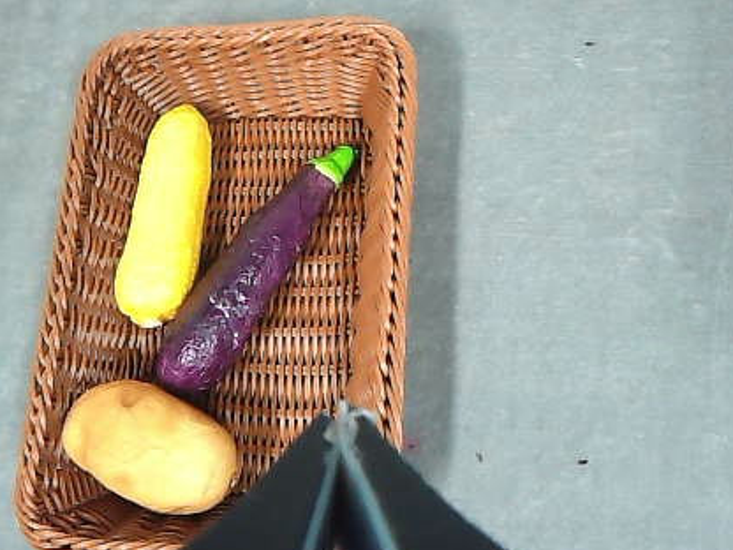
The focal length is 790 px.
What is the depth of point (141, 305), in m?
0.424
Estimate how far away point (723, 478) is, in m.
0.404
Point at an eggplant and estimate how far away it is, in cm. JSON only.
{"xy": [251, 275], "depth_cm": 41.7}
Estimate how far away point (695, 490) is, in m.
0.405
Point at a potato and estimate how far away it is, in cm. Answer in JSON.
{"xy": [150, 448], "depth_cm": 38.5}
